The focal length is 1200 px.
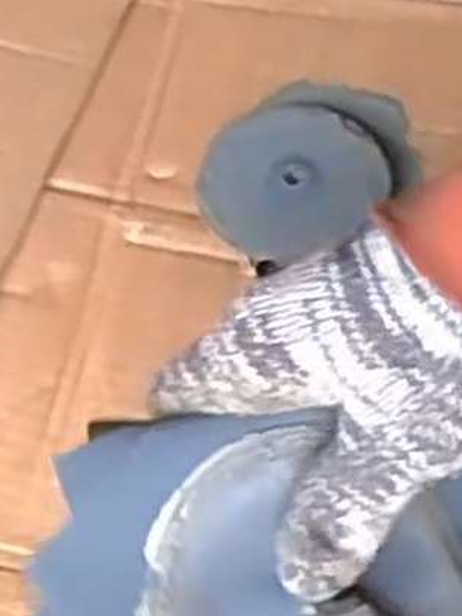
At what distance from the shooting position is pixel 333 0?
61.4cm

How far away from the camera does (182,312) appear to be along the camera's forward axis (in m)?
0.537

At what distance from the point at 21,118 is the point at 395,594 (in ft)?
0.996

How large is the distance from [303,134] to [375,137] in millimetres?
33

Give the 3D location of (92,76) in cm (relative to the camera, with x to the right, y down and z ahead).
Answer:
(-6.8, -11.4, 58.7)

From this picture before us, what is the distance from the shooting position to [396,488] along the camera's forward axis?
1.172ft

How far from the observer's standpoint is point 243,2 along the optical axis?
61.3cm

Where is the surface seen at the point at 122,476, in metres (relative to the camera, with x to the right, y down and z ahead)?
(-0.033, 0.051, 0.364)

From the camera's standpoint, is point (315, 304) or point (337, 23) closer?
point (315, 304)

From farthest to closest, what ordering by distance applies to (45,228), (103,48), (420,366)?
(103,48) → (45,228) → (420,366)

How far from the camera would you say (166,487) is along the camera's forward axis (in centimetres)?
36.9

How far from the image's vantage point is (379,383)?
347 millimetres

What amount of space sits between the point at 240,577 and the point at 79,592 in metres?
0.050

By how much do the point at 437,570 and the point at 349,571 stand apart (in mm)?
31

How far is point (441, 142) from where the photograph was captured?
0.578 m

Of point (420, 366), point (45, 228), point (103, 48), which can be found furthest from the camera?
point (103, 48)

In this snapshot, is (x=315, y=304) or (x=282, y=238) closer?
(x=315, y=304)

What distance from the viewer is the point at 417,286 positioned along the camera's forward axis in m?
0.345

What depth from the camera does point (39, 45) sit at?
592 millimetres

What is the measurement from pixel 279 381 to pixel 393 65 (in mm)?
278

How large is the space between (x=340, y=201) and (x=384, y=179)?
2.3cm

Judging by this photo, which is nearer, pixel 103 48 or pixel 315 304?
pixel 315 304

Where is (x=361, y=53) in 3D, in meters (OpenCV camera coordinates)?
(0.064, -0.125, 0.598)
